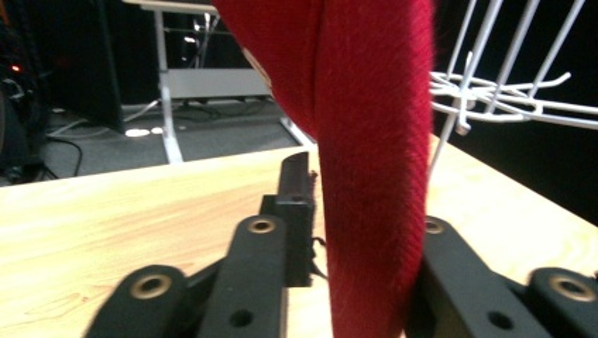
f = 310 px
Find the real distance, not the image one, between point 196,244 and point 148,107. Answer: 1573 mm
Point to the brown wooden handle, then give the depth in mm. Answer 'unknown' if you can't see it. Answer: unknown
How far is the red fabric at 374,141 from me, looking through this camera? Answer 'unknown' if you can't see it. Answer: 61 mm
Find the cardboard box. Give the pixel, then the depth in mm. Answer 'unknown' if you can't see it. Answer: unknown
